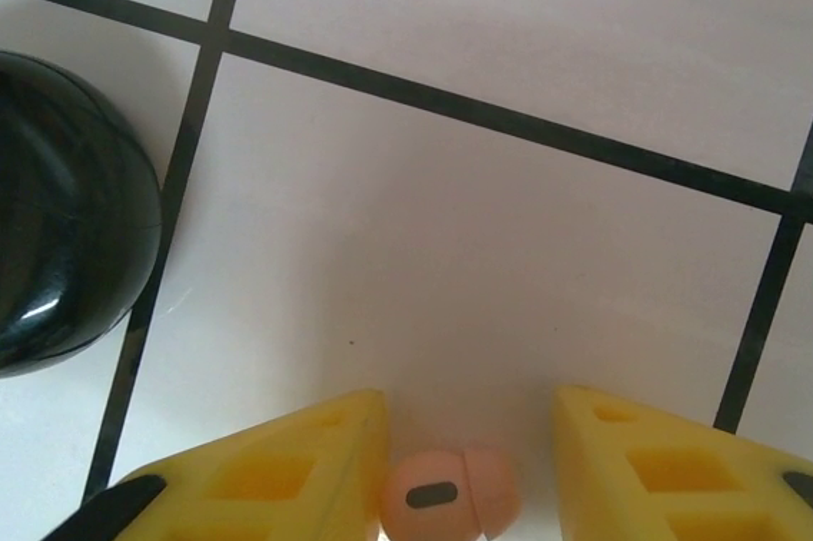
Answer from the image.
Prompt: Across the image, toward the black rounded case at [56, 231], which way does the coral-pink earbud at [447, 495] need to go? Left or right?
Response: left

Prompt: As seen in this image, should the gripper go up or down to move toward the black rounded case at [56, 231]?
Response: up

